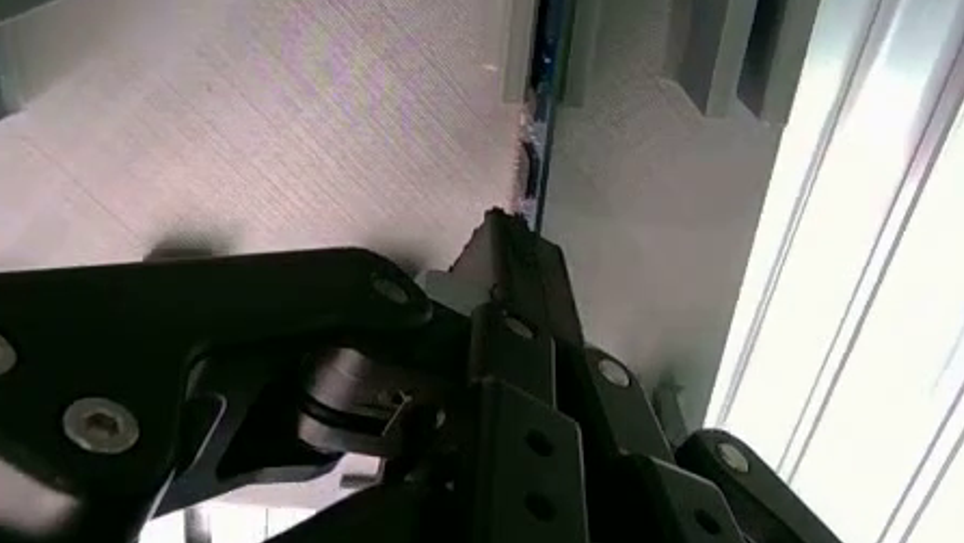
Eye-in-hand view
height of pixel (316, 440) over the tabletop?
roughly 3.4 inches
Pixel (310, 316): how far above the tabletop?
roughly 3.3 inches
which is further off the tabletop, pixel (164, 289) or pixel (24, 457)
pixel (24, 457)
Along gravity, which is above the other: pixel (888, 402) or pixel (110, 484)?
pixel (110, 484)
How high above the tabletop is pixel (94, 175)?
roughly 0.0 inches
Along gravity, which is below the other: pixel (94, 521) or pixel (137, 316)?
pixel (137, 316)
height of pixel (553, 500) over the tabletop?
roughly 4.3 inches
